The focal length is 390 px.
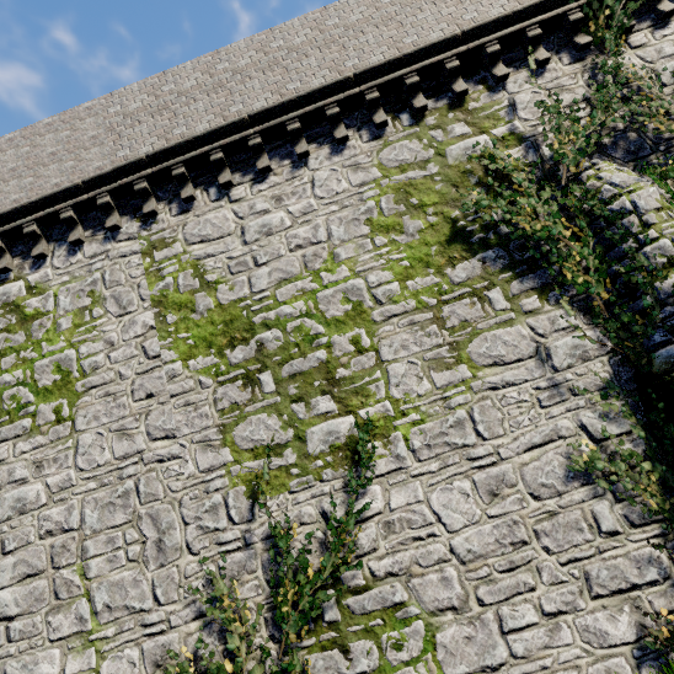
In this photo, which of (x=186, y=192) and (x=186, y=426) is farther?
(x=186, y=192)

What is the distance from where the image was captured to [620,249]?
7.60 metres

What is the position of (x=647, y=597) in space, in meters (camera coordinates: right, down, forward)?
(5.00, 4.20, 6.35)

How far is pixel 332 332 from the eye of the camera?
830 cm

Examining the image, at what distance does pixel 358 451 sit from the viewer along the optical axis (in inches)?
298

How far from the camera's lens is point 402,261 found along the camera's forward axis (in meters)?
8.52

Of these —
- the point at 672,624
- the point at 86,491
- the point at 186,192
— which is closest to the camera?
the point at 672,624

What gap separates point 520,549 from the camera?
677cm

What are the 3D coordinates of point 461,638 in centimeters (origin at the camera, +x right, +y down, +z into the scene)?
(207, 503, 653)

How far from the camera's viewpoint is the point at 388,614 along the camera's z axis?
677cm

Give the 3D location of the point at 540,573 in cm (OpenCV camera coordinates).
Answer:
(343, 400, 663)

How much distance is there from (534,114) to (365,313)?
19.9 feet

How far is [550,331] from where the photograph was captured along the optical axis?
7.70m

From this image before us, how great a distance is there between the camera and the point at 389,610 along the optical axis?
6.78m

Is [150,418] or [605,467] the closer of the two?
[605,467]

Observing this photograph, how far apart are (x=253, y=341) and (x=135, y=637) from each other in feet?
19.5

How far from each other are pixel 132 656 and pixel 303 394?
5647mm

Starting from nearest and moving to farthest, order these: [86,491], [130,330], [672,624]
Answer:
[672,624]
[86,491]
[130,330]

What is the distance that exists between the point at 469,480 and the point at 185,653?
5909mm

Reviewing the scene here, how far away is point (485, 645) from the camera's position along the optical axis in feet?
21.2

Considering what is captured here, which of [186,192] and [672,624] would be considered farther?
[186,192]

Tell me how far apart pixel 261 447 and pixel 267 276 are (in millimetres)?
3716

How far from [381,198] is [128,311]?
21.0 feet
